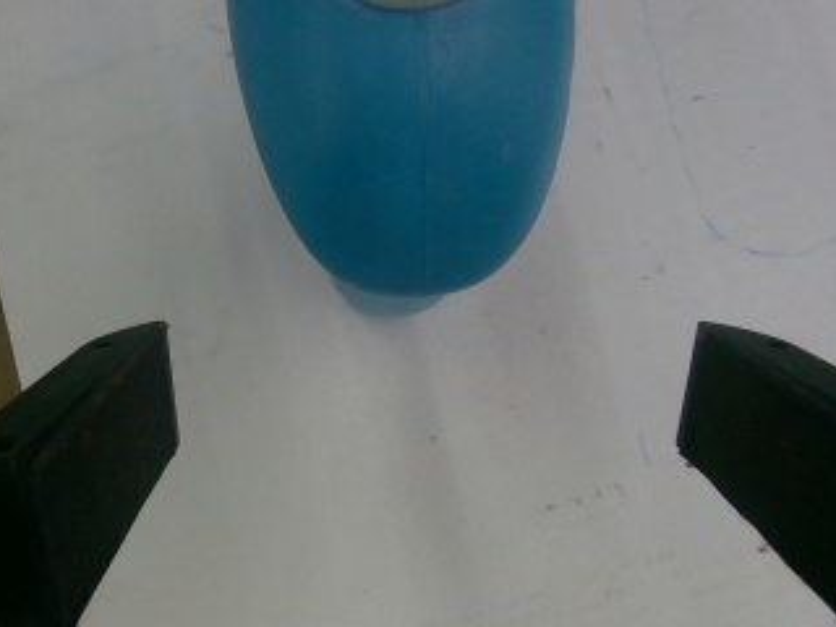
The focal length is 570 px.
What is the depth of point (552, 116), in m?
0.084
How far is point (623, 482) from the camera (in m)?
0.240
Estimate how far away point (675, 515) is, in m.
0.240
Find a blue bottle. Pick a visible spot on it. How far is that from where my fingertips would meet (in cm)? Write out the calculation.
Where the fingertips would meet: pixel (417, 346), depth: about 11.2 cm
Blue bottle: pixel (406, 92), depth: about 7.4 cm
Ahead = object depth - fingertip depth = 7.4 - 11.2 = -3.8 cm
Right of the fingertips: about -0.4 cm
Down from the fingertips: about -3.5 cm
Straight-line distance = sqrt(ahead^2 + right^2 + down^2) = sqrt((-3.8)^2 + (-0.4)^2 + (-3.5)^2) = 5.2 cm
